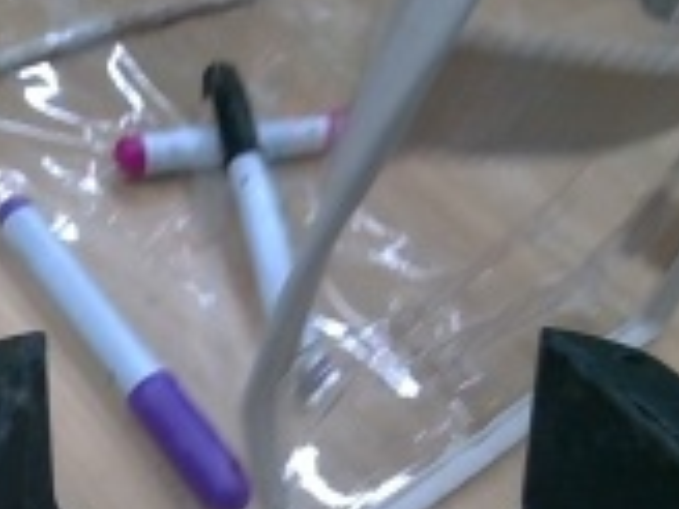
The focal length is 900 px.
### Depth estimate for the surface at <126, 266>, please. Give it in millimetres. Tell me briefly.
Estimated at 310 mm.

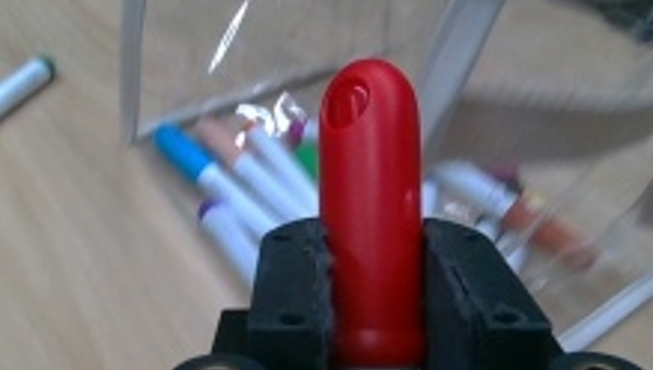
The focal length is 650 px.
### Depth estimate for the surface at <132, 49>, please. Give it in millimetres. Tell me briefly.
Estimated at 329 mm.

